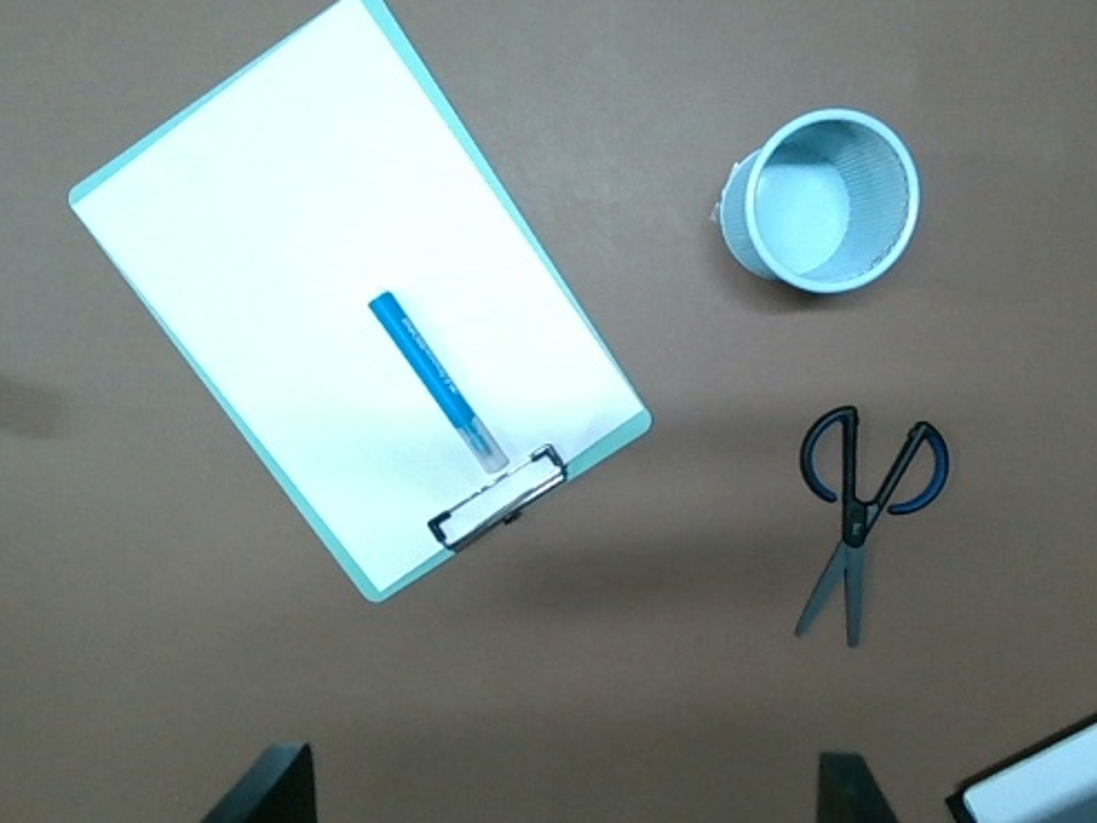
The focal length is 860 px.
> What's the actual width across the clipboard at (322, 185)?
around 0.220 metres
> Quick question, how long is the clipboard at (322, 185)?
around 0.311 metres
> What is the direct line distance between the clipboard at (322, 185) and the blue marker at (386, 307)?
around 0.082 metres
